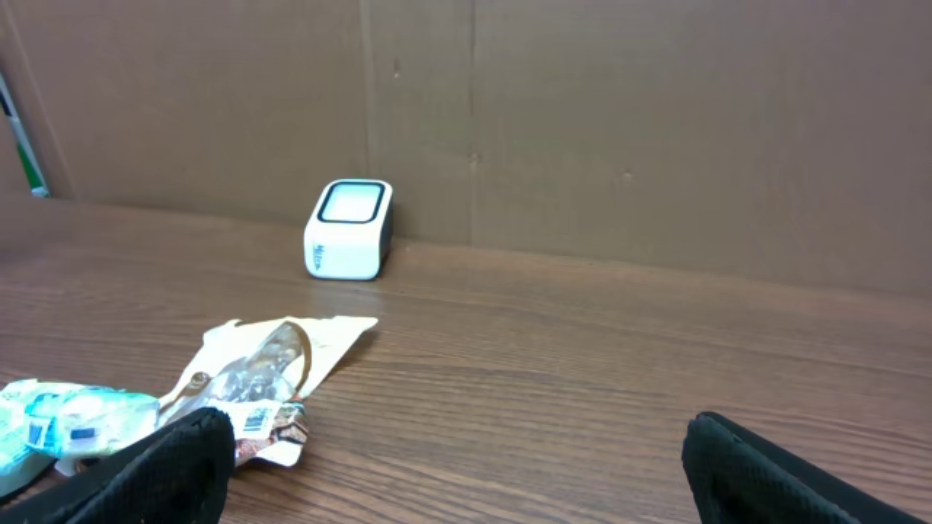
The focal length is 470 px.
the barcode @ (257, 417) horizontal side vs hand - left
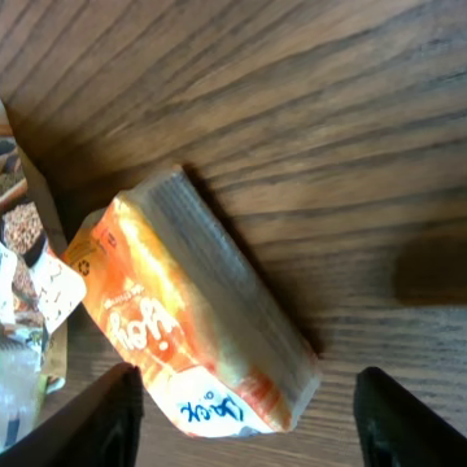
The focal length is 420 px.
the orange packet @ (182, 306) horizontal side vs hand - left
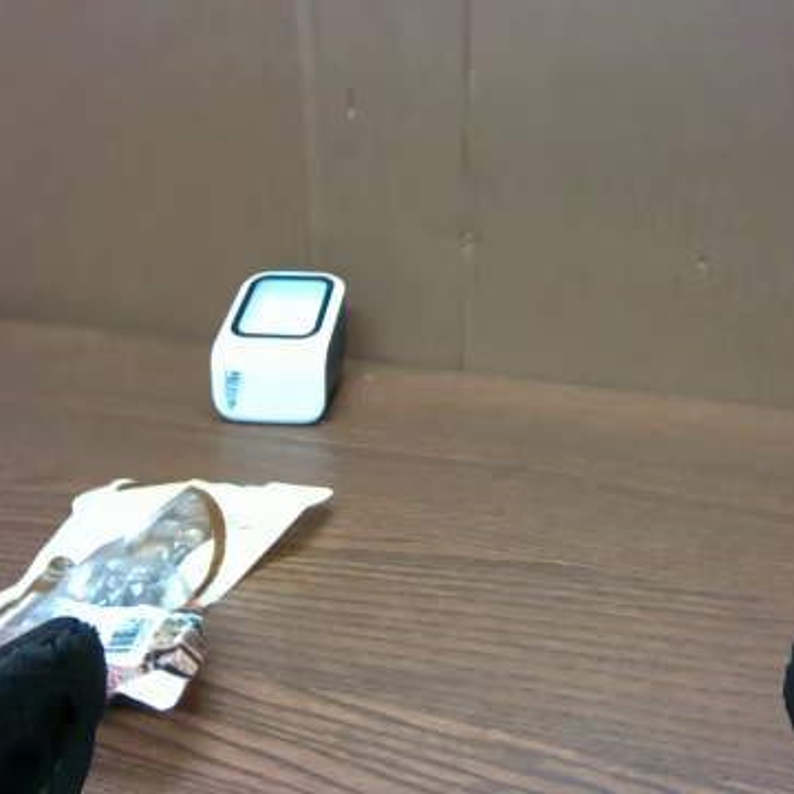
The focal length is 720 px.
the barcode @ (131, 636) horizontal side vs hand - left
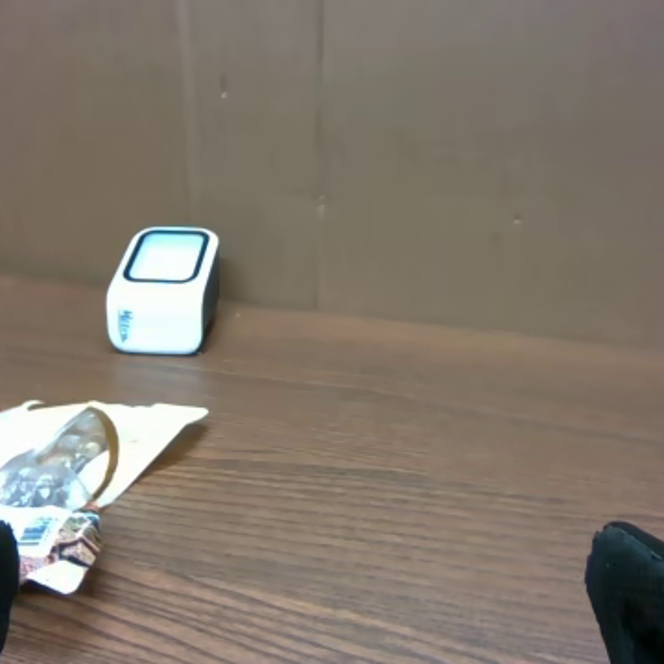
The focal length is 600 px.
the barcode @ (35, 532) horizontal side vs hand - left
